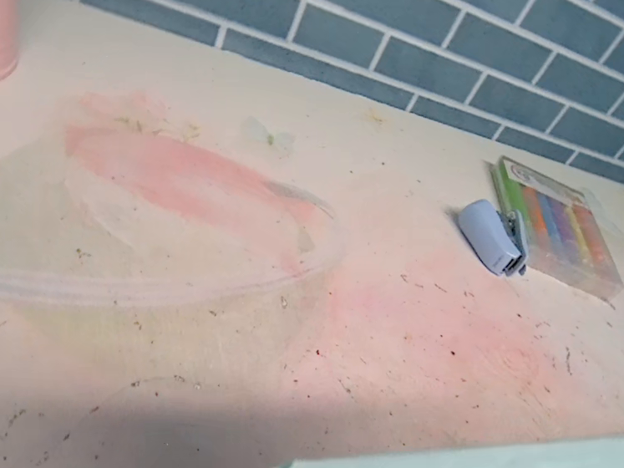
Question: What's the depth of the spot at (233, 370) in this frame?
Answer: 277 millimeters

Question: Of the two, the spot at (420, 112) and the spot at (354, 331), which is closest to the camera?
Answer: the spot at (354, 331)

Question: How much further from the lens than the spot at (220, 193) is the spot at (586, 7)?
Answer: 275 millimeters

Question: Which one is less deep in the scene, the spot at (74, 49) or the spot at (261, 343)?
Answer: the spot at (261, 343)

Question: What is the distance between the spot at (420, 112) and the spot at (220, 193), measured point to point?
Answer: 365 millimeters

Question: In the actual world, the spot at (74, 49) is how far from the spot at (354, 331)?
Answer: 282 millimeters

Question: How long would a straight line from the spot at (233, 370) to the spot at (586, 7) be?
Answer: 567 millimeters

